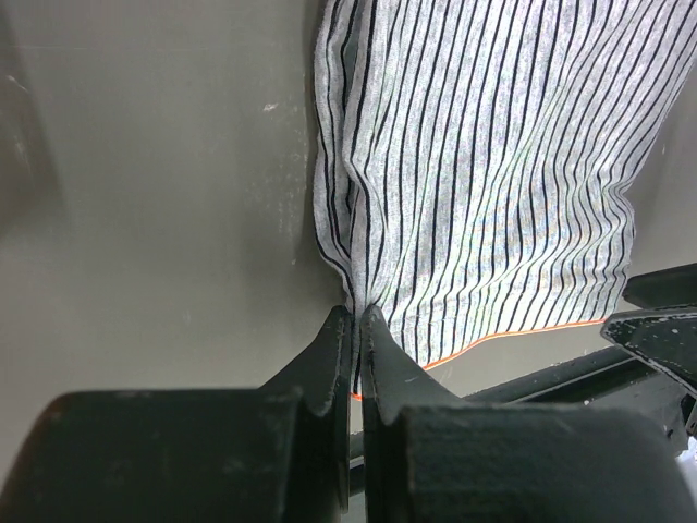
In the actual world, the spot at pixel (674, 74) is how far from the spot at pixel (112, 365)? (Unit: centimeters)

24.1

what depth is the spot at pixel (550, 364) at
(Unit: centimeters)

24.9

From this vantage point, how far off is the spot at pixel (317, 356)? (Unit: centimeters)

9.8

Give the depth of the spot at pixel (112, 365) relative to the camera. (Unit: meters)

0.137

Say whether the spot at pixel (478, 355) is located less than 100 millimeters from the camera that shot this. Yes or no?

no

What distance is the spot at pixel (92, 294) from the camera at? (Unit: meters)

0.127

